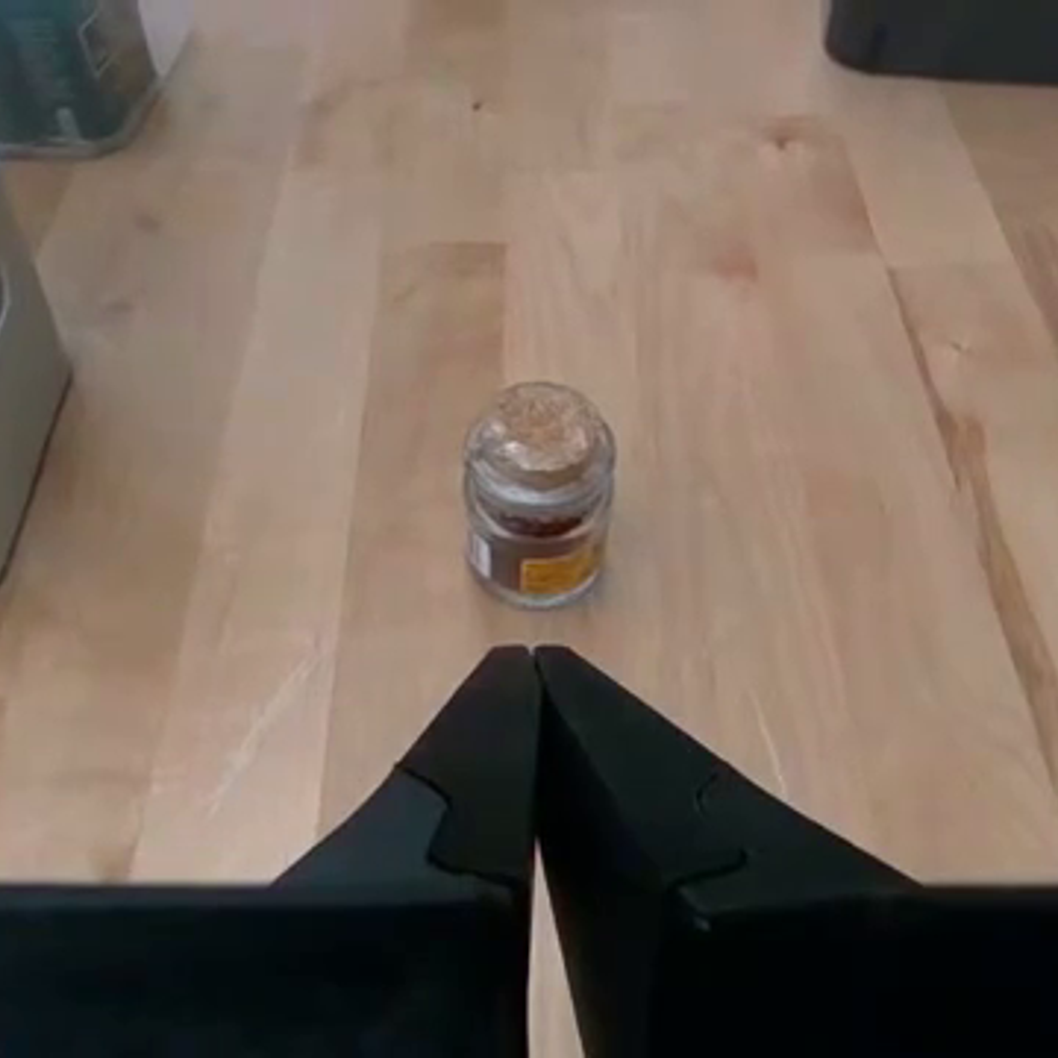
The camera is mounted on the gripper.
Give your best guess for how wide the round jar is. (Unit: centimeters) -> About 3.8 centimetres
